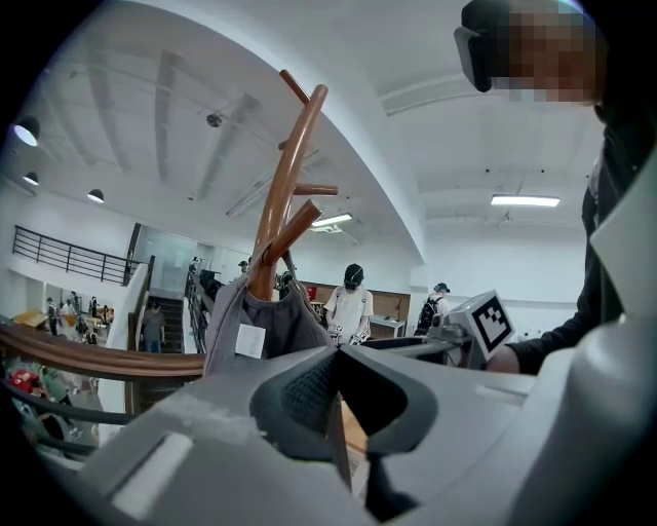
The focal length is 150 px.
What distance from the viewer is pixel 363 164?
3.061 feet

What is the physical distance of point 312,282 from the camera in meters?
4.15

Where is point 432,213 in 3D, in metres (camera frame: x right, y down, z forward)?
(1.994, -1.037, 2.652)

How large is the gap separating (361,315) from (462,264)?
246.4 cm

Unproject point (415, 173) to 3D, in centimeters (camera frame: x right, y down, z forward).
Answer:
(124.3, -137.3, 193.4)

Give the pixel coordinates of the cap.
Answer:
[269, 327]

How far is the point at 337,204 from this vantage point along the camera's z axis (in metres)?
2.72

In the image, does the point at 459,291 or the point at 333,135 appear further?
the point at 459,291

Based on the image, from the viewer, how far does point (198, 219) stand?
120.69 inches

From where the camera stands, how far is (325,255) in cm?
409.3

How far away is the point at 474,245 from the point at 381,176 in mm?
2703

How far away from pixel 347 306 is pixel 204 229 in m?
4.00

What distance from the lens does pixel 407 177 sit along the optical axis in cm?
162.8

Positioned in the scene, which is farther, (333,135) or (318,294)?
(318,294)

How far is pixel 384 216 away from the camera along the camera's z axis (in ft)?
5.02

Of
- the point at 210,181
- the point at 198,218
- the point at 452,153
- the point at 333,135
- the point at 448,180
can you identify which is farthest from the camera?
the point at 198,218

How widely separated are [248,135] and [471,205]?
378.2cm

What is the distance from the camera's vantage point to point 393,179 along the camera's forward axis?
1.31m
